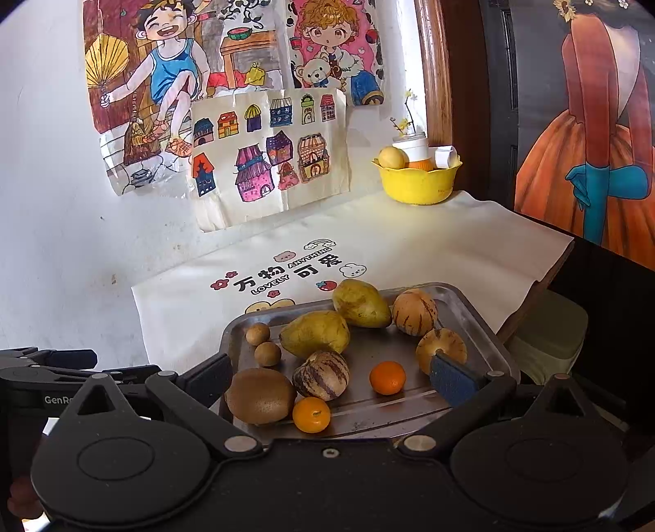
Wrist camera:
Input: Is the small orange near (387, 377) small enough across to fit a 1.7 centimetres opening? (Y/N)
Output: N
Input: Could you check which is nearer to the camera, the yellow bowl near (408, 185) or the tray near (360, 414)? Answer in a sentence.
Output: Of the two, the yellow bowl near (408, 185) and the tray near (360, 414), the one nearest the camera is the tray.
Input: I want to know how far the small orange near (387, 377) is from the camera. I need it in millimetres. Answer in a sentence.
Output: The range from the camera to the small orange near (387, 377) is 266 millimetres.
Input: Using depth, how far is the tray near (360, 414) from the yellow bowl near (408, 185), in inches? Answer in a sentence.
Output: The tray near (360, 414) and the yellow bowl near (408, 185) sit about 19.8 inches from each other.
